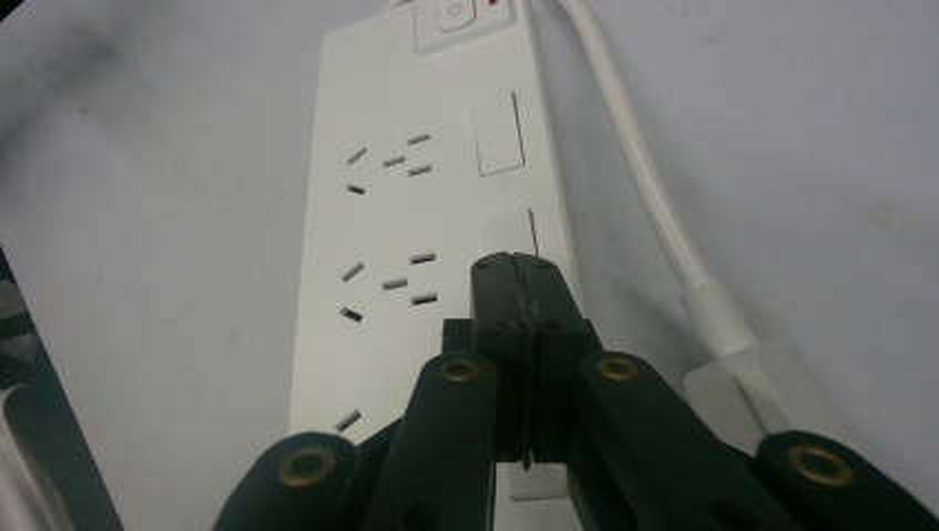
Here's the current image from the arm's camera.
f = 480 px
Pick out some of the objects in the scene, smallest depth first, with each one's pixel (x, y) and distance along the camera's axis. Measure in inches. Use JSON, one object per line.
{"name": "white power plug", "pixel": [754, 392], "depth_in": 3.6}
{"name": "white power strip", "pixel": [432, 151], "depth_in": 6.1}

